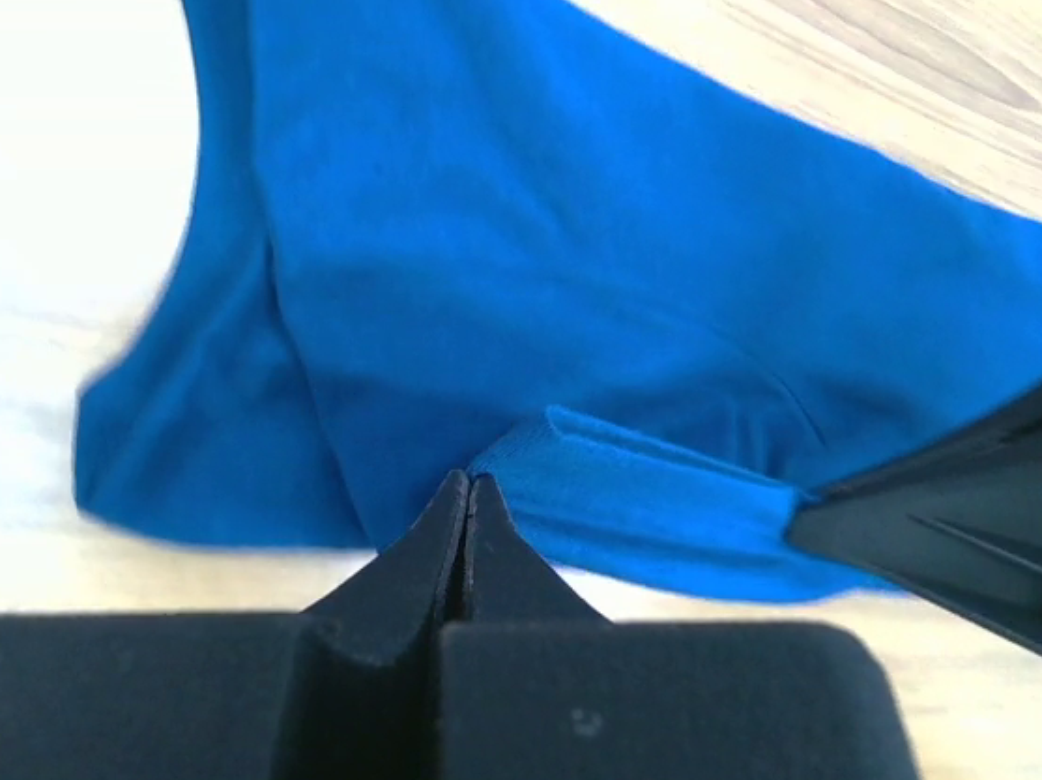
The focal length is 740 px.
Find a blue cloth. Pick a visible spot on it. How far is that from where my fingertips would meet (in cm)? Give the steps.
Where the fingertips would meet: pixel (469, 490), depth ≈ 14.9 cm
Blue cloth: pixel (502, 244), depth ≈ 23.0 cm
Ahead = object depth − fingertip depth = 23.0 − 14.9 = 8.1 cm
Right of the fingertips ≈ 0.7 cm
Down from the fingertips ≈ -6.7 cm
Distance = √(ahead² + right² + down²) = √(8.1² + 0.7² + (-6.7)²) = 10.5 cm
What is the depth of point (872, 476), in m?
0.21
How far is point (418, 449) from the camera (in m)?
0.22
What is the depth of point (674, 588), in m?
0.27
